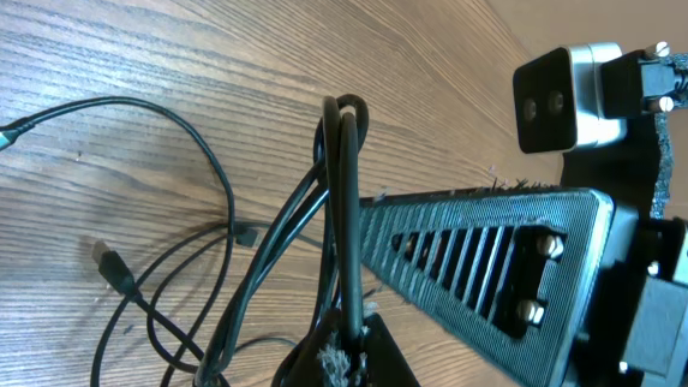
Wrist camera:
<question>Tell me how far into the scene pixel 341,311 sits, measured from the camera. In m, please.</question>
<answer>About 0.080 metres.</answer>
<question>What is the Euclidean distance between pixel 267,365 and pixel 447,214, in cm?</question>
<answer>Approximately 31.7 centimetres.</answer>
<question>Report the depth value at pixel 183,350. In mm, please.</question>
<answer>Depth: 310 millimetres.</answer>
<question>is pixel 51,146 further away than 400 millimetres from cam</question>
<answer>No.</answer>
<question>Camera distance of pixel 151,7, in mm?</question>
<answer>That's 275 millimetres.</answer>
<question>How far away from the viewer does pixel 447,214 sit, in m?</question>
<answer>About 0.120 metres from the camera.</answer>
